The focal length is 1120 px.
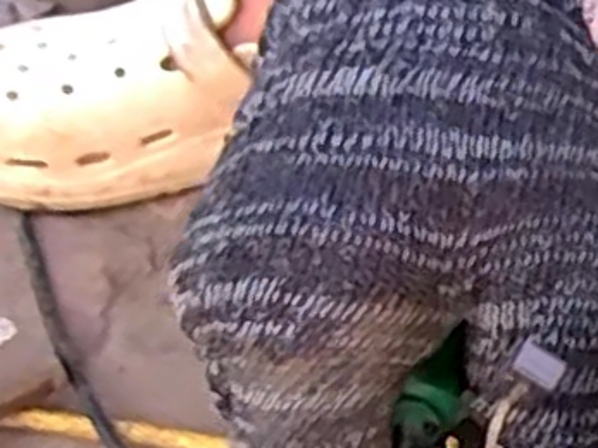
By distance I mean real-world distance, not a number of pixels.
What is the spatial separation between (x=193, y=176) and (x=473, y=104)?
14.21 inches

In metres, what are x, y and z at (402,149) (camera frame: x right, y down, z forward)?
(0.017, -0.012, 0.179)

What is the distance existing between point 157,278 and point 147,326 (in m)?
0.03

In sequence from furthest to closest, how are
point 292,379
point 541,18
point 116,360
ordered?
point 116,360
point 541,18
point 292,379

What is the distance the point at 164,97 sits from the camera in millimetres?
499

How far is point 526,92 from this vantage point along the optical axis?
18.8 cm

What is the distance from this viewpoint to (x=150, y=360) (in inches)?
19.18

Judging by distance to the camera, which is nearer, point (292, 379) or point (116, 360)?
point (292, 379)

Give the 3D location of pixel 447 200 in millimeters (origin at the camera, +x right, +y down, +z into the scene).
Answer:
(24, -4, 178)

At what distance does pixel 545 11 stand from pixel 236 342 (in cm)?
7.9

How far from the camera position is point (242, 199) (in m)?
0.18

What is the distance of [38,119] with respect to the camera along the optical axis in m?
0.50

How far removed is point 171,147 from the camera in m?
0.52

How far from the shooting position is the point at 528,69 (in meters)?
0.19

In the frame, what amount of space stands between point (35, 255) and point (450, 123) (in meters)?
0.36

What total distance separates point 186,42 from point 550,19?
1.018ft

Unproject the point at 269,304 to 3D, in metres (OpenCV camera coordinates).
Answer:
(-0.004, 0.012, 0.174)

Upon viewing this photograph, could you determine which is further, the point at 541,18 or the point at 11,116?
the point at 11,116

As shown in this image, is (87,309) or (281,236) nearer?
(281,236)

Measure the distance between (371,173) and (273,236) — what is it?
18 mm

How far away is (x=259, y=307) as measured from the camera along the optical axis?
175mm

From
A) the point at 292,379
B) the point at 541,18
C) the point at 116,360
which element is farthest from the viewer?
the point at 116,360

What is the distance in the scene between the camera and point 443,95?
0.18 metres
